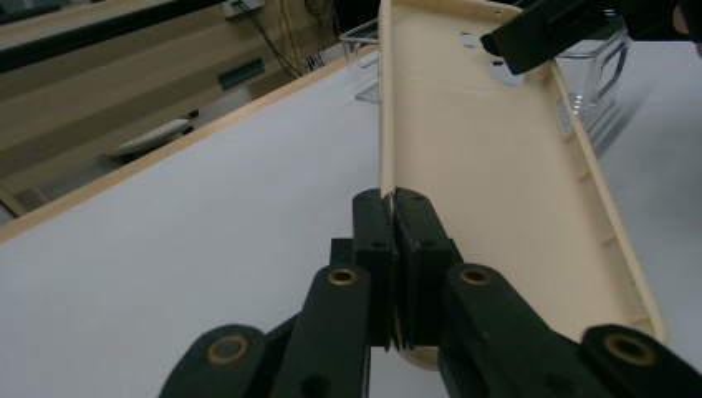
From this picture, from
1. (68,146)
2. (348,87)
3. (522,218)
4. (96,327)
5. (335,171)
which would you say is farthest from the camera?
(68,146)

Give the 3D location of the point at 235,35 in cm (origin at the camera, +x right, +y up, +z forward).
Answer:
(-46.2, 65.1, 142.5)

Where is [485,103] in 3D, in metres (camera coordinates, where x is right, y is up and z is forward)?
(0.064, 0.045, 0.170)

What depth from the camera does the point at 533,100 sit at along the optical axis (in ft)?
0.579

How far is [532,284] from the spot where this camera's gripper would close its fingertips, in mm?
52

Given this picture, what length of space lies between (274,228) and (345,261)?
198mm

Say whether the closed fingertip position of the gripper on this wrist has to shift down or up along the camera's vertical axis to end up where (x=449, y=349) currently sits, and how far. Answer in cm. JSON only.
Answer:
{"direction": "down", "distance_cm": 2.4}

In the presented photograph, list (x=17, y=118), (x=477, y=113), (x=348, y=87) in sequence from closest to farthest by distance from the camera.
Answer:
1. (x=477, y=113)
2. (x=348, y=87)
3. (x=17, y=118)

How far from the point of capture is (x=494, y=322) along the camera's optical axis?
0.058 metres

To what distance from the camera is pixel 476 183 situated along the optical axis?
14.1 cm

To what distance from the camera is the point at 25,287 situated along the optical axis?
0.278 metres

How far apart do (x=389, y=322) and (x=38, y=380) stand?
242 mm

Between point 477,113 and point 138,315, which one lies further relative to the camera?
point 138,315

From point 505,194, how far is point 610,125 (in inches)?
8.68

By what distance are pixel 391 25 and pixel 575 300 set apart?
5.77 inches

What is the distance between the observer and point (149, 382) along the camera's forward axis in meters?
0.192

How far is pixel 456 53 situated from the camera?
0.181 m

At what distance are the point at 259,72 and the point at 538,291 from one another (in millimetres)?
1616

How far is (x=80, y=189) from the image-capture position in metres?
0.440

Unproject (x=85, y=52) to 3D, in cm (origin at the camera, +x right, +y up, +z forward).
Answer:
(-84.4, 46.5, 112.8)

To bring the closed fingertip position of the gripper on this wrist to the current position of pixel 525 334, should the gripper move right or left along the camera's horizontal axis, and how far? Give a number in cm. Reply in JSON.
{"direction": "right", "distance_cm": 1.7}

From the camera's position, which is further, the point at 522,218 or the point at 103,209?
the point at 103,209

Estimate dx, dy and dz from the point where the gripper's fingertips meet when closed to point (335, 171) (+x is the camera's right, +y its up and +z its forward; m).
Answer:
(-0.024, 0.032, 0.205)

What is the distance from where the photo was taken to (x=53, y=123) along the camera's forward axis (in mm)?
1144

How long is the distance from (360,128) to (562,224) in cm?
26.2

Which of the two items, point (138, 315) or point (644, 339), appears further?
point (138, 315)

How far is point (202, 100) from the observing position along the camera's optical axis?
1.437 metres
